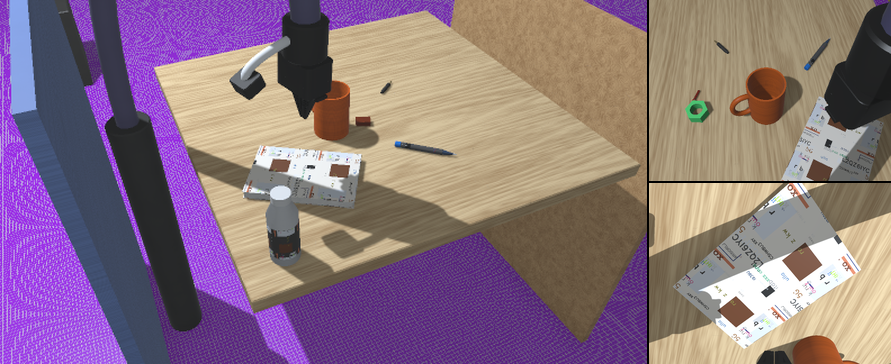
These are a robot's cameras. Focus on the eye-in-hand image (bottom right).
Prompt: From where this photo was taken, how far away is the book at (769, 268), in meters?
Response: It's about 0.223 m away.

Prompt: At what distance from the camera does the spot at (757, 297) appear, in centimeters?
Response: It's about 23.8 cm away.

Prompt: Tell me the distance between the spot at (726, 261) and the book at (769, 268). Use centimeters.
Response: approx 5.3 cm

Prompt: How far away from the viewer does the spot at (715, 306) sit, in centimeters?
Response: The camera is 24.2 cm from the spot at (715, 306).

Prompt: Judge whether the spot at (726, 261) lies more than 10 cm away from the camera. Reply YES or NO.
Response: YES

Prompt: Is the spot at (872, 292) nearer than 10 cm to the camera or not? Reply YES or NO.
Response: NO

